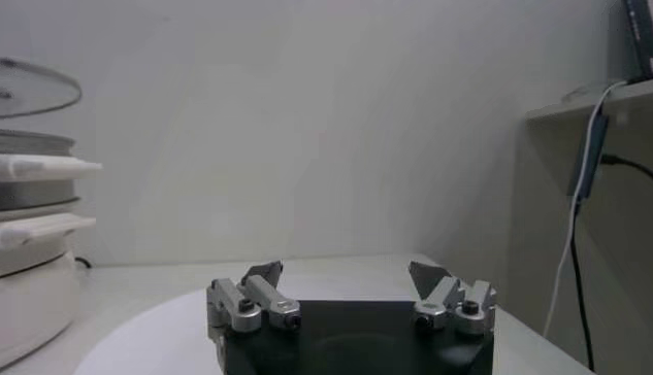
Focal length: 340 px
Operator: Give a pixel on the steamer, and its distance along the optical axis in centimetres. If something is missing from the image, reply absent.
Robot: <28, 193>, 32 centimetres
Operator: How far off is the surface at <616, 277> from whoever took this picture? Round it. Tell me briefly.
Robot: Somewhere near 69 centimetres.
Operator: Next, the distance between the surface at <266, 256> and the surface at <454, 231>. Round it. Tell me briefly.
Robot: Around 38 centimetres.
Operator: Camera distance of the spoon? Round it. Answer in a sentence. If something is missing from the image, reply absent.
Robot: absent
